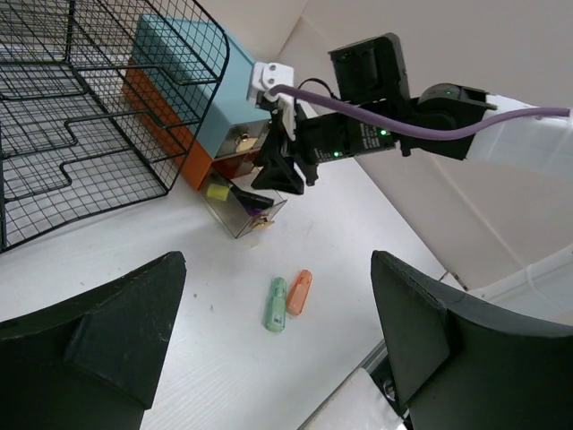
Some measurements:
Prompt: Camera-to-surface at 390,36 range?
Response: 0.341 m

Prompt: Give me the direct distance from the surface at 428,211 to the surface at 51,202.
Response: 0.731 m

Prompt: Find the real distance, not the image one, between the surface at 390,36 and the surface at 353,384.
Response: 0.446 m

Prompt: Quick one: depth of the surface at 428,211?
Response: 0.817 m

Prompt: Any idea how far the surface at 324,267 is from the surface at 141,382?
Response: 0.519 m

